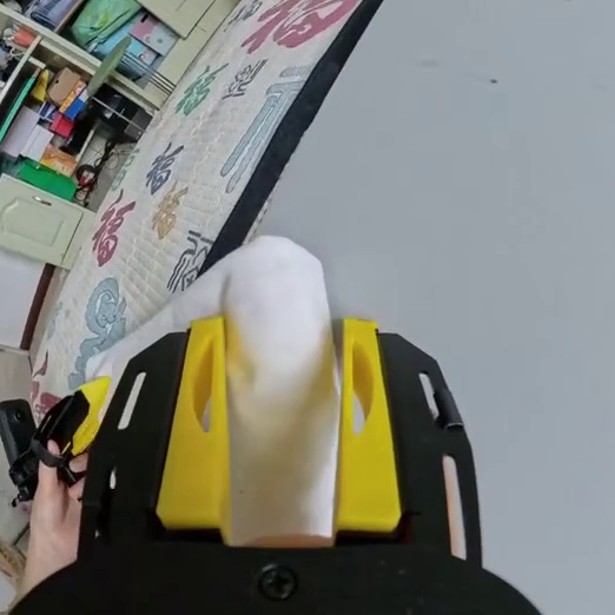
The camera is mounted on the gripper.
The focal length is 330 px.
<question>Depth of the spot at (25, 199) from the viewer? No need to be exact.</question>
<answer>Around 1.8 m</answer>
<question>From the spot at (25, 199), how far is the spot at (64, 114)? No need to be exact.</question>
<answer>Around 0.8 m</answer>
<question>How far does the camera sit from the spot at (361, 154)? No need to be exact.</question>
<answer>Around 0.3 m</answer>
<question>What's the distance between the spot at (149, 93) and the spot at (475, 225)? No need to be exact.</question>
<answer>Around 2.8 m</answer>
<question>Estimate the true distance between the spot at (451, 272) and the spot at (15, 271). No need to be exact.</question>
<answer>Around 3.6 m</answer>
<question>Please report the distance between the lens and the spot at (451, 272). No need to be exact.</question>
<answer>Around 0.2 m</answer>
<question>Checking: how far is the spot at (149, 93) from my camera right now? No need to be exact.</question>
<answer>Around 2.1 m</answer>
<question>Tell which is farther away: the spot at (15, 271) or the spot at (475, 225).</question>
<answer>The spot at (15, 271)</answer>
